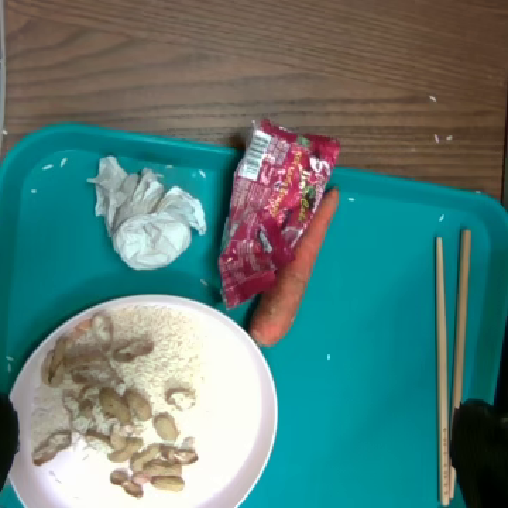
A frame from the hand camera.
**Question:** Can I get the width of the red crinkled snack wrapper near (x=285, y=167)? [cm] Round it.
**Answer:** 6 cm

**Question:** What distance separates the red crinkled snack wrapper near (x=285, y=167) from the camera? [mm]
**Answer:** 317 mm

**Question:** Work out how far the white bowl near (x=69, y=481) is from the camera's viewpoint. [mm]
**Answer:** 318 mm

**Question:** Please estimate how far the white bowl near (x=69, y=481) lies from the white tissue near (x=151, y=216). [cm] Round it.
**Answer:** 19 cm

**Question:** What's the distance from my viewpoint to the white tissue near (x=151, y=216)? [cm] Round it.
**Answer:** 30 cm

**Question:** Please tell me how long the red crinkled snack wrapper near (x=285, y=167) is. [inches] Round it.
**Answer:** 5 in

